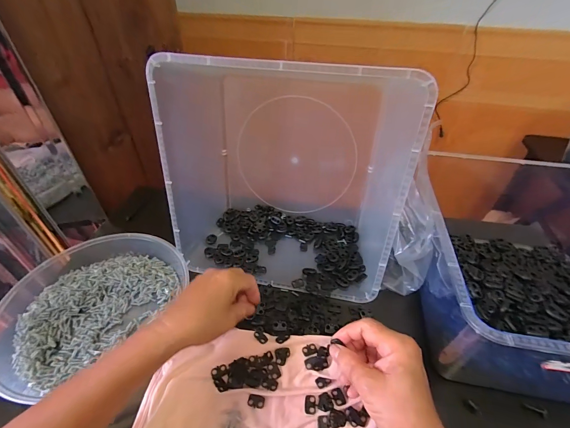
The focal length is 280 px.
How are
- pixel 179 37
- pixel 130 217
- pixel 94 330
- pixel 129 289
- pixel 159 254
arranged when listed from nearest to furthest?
1. pixel 94 330
2. pixel 129 289
3. pixel 159 254
4. pixel 130 217
5. pixel 179 37

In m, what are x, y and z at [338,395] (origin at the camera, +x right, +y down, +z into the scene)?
(0.060, 0.202, 0.317)

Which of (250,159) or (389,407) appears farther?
(250,159)

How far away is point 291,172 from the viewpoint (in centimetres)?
48.4

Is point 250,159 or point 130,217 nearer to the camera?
point 250,159

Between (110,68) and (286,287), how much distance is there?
21.19 inches

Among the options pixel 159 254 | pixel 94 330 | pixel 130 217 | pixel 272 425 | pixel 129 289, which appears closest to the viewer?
pixel 272 425

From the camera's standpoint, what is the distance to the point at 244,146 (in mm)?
474

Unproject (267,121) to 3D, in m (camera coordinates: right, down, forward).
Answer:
(-0.028, -0.146, 0.449)

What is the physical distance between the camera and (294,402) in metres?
0.313

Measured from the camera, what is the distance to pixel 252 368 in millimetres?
334

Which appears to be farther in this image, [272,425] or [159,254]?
[159,254]

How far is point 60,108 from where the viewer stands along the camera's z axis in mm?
503

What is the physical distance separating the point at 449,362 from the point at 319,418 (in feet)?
0.506

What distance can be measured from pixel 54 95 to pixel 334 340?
0.589 meters

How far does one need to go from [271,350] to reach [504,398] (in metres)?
0.256

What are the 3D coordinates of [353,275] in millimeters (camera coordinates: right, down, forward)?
(104, 92, 426)

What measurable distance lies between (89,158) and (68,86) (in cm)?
14.2

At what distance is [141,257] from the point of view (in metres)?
0.450

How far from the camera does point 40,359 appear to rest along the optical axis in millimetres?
337

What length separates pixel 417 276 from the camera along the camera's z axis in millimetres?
381

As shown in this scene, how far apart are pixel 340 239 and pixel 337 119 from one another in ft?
0.645

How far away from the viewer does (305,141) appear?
453 mm
